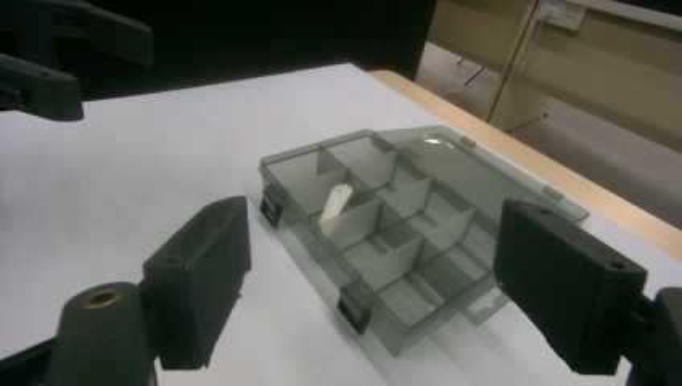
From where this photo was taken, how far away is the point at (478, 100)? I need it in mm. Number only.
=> 2084
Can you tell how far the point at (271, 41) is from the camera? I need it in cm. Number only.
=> 62.5
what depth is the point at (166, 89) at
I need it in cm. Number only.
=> 54.2
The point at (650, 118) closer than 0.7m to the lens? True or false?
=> False.
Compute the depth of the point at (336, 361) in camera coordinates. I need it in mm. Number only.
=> 226
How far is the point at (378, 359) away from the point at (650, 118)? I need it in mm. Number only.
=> 1492
